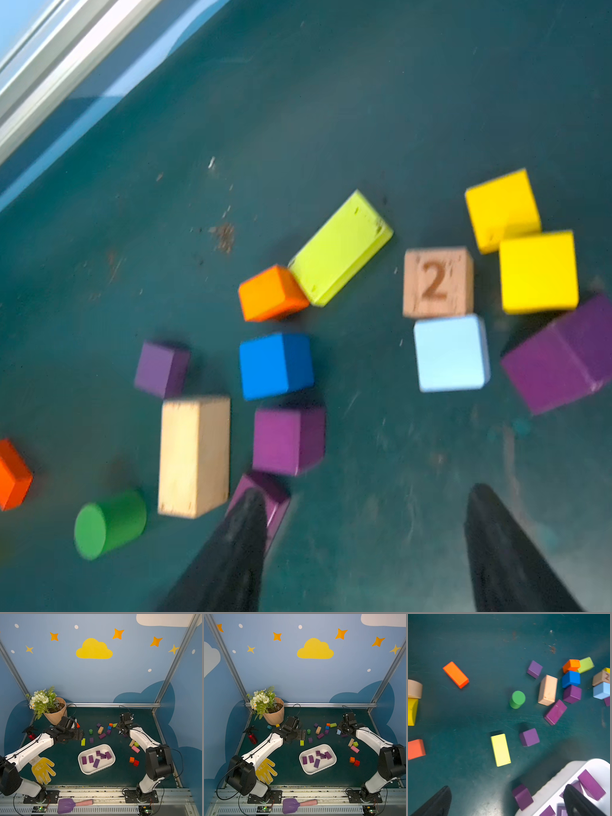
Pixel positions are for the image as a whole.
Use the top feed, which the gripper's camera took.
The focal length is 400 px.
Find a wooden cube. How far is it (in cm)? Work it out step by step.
Location: (435, 282)
Opposite edges: (403, 283), (472, 283)
Span in pixels = 472 - 403 = 69 px
Actual span ≈ 3.3 cm
Distance from the camera = focal length · actual span / span in pixels = 400 · 3.3 / 69 = 19.1 cm
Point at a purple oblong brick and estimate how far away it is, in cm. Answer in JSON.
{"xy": [571, 353], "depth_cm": 16.6}
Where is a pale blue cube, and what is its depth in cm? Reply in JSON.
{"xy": [450, 353], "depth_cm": 18.3}
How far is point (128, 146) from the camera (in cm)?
33.9
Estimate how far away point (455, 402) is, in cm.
20.9
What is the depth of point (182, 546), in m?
0.262
